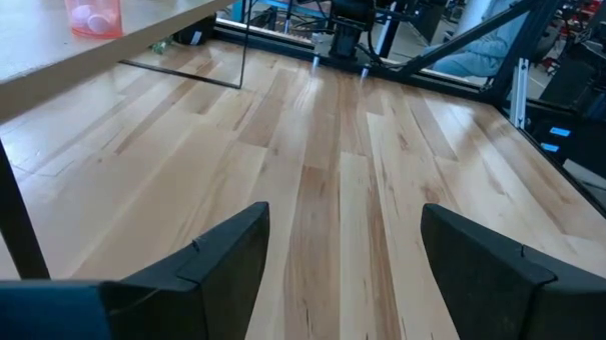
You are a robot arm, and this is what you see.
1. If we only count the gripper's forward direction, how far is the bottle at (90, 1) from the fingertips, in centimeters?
7.0 centimeters
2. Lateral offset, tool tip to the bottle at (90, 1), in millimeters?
left: 119 millimeters
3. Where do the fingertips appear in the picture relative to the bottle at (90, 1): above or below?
below
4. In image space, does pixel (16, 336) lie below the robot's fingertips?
yes
